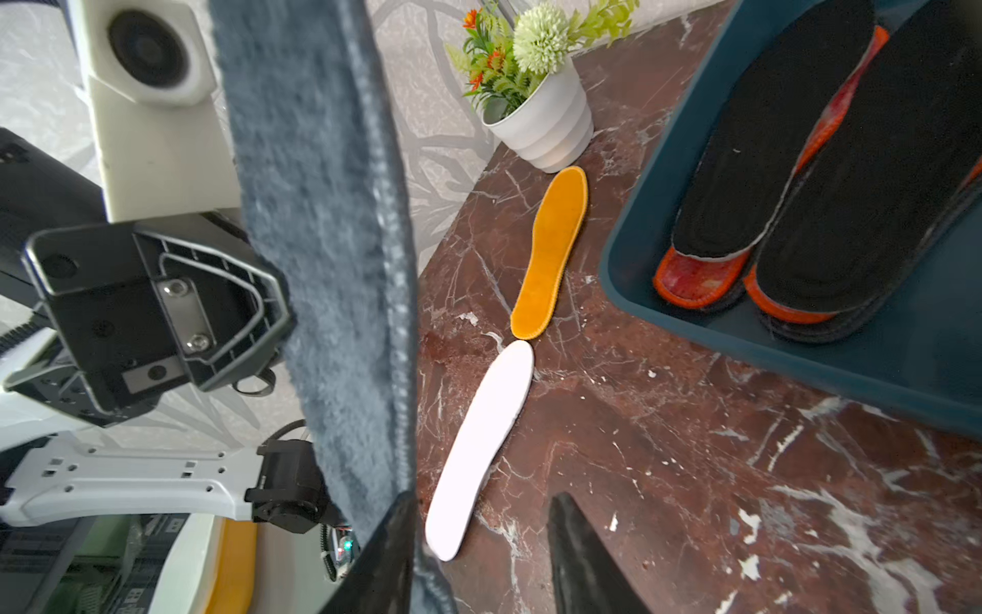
Q1. Looking at the image, how far left or right of the fingertips is the white insole near 499,397?
A) left 20 mm B) right 20 mm
A1. B

Q2. am i left of the marble near 758,495
A) No B) Yes
A2. B

Q3. Given the gripper's current pointing direction, how far ahead of the fingertips is the marble near 758,495?
A) 82 mm B) 129 mm C) 52 mm
A3. A

Q4. what's the forward distance to the white insole near 499,397 from the fingertips along the gripper's axis
A) 420 mm B) 246 mm C) 85 mm D) 144 mm
A4. B

